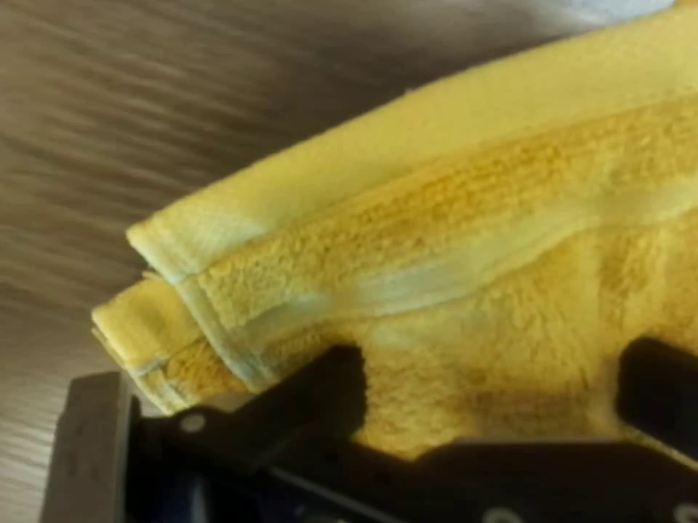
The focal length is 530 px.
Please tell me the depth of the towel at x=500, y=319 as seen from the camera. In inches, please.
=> 4.9 inches
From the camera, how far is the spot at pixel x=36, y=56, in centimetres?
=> 12.4 centimetres
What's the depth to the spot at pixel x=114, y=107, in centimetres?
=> 12.7 centimetres
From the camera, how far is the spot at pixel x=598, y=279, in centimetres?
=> 12.0 centimetres
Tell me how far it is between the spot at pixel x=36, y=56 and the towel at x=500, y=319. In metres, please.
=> 0.121 metres
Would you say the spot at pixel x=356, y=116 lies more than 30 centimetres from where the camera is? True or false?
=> false
